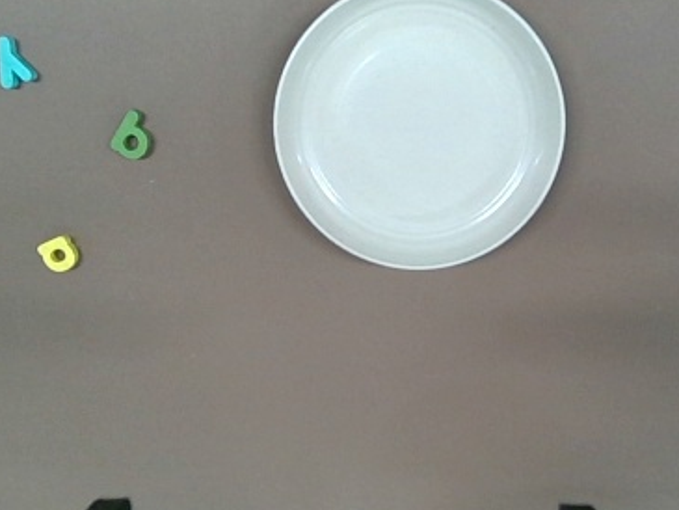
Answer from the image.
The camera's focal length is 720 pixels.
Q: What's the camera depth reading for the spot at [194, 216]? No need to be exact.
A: approx. 55 cm
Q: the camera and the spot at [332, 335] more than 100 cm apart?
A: nope
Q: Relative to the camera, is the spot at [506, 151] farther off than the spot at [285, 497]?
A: nope
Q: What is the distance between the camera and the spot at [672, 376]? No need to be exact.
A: approx. 55 cm
